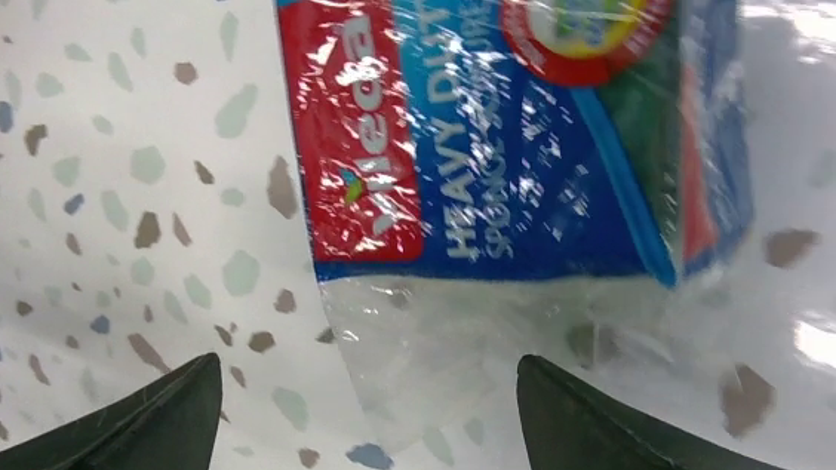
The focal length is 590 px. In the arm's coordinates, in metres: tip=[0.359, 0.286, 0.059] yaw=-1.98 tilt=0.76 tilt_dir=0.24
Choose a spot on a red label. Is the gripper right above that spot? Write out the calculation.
Red label: pixel (340, 39)
Going straight down, the gripper lands at: (440, 320)
Gap right in the image ≈ 0.006 m, ignoring height (the point only appears left of the landing spot because of the viewpoint)
Gap up in the image ≈ 0.076 m
Image right, in the arm's axes = (cos(yaw), sin(yaw)) = (cos(-1.98), sin(-1.98)) = (-0.398, -0.917)
Image up, in the arm's axes = (-sin(yaw), cos(yaw)) = (0.917, -0.398)
Move = gap right · image right + gap up · image up = 0.006 · (-0.398, -0.917) + 0.076 · (0.917, -0.398) = (0.067, -0.036) m
Target = tip + move = (0.359, 0.286) + (0.067, -0.036) = (0.426, 0.250) m
Length of the move = √(0.067² + (-0.036)²) = 0.076 m
Lined up (within 0.02 m)? 0.076 ≥ 0.02, so no
